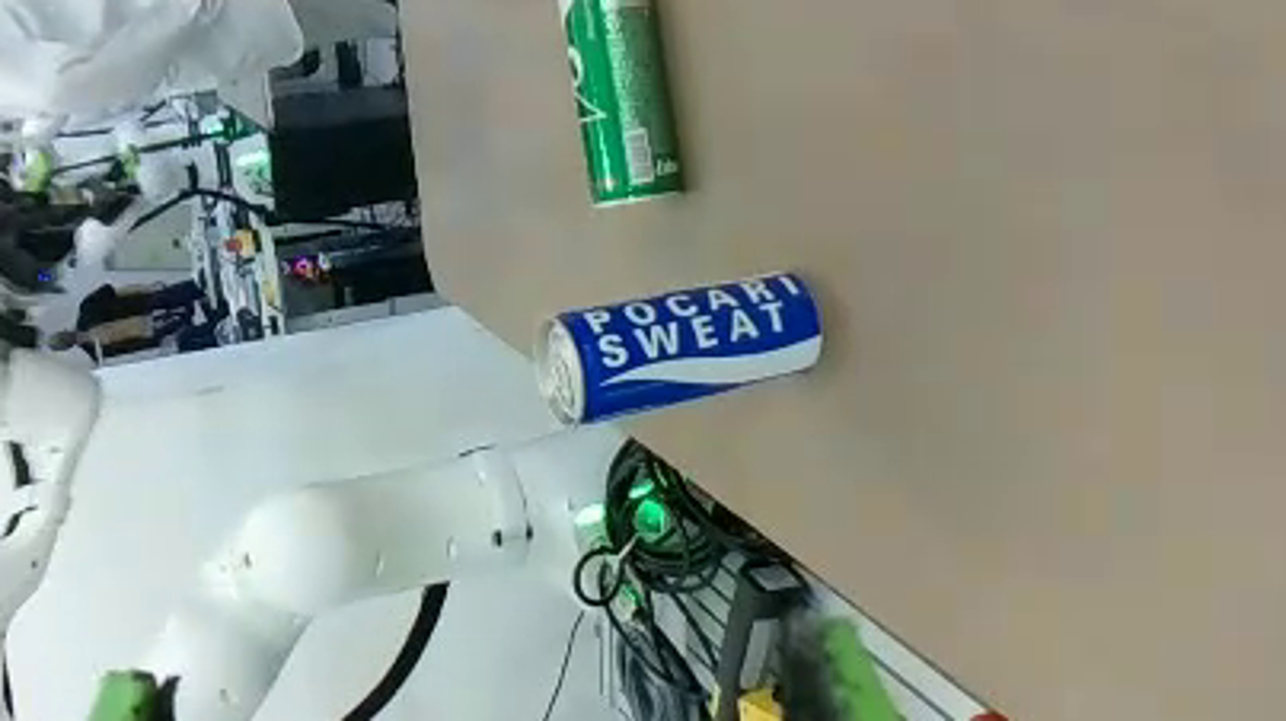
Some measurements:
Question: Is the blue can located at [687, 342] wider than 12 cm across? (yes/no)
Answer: No.

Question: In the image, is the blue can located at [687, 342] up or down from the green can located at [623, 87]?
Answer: Down.

